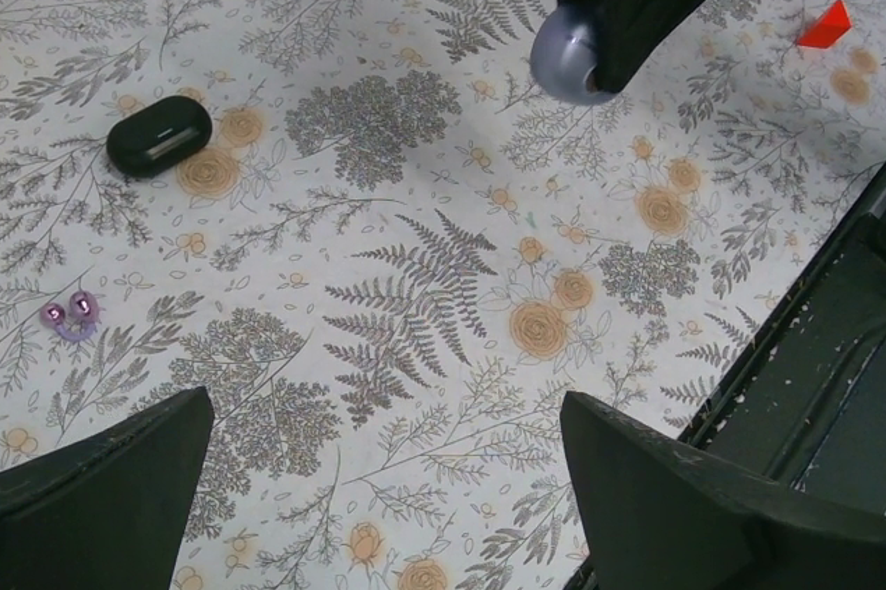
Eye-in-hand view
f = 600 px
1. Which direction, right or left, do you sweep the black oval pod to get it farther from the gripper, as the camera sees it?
left
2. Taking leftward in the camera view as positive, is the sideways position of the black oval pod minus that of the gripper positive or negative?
positive
